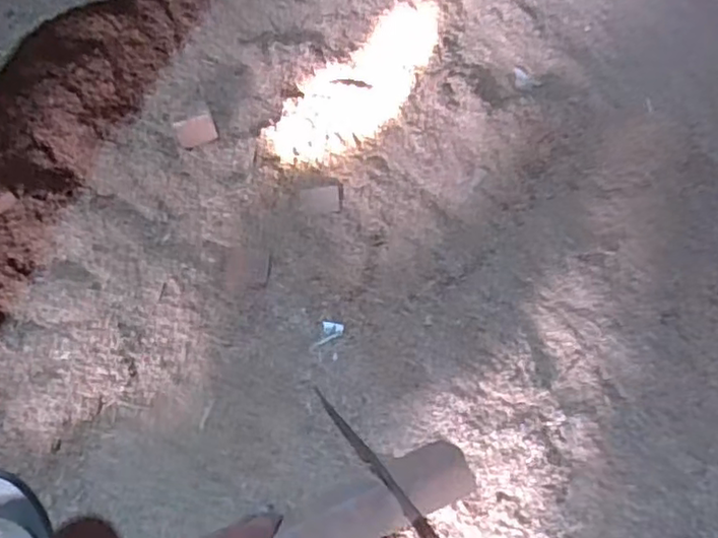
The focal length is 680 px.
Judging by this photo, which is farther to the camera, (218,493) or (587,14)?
(587,14)

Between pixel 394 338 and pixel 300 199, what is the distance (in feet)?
0.549

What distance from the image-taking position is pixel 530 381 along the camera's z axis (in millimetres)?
595

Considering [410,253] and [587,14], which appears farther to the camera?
[587,14]

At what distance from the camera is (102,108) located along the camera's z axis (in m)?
0.657

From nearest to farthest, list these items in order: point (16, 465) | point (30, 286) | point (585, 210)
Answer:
1. point (16, 465)
2. point (30, 286)
3. point (585, 210)

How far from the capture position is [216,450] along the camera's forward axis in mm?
568

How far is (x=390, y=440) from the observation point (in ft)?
1.882

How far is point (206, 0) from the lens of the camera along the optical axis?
75.4 centimetres

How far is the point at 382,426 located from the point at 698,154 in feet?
1.389

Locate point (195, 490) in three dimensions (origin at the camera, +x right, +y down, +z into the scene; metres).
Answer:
(-0.135, 0.183, 0.553)

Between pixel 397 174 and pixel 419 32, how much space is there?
18.8 cm

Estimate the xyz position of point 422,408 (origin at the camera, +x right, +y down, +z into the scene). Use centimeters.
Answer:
(5.4, 11.9, 58.2)

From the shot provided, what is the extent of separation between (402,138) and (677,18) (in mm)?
369

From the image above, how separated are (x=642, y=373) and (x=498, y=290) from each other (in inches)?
5.51

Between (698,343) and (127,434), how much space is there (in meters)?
0.502

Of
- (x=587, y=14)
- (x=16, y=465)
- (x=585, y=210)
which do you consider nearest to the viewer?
(x=16, y=465)

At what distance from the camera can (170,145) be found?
670 millimetres

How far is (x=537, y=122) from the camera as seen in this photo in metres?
0.673

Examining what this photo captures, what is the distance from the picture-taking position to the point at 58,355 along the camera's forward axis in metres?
0.574

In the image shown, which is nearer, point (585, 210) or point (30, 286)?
point (30, 286)

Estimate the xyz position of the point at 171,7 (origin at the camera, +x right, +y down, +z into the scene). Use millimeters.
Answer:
(-207, -289, 738)

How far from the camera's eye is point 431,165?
0.673 metres
